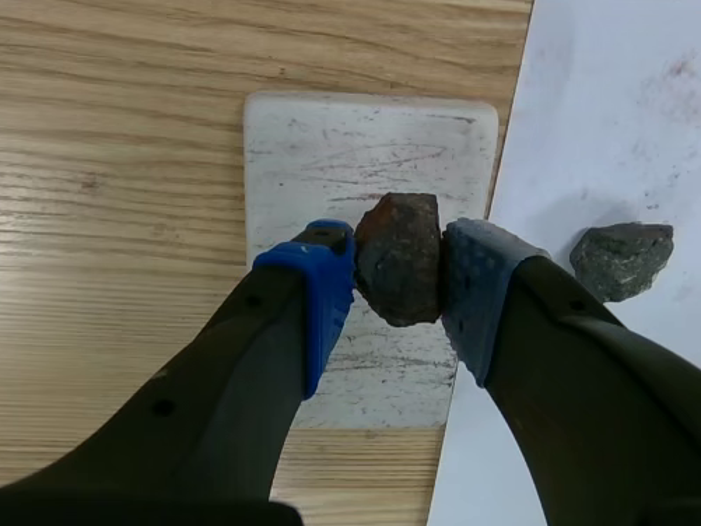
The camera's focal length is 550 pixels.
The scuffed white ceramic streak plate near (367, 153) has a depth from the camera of 5.1 in.
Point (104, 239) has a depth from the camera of 5.9 in.
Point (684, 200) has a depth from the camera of 5.9 in.
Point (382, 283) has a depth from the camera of 5.2 in.
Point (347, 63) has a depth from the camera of 5.2 in.
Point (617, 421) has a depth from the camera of 3.3 in.
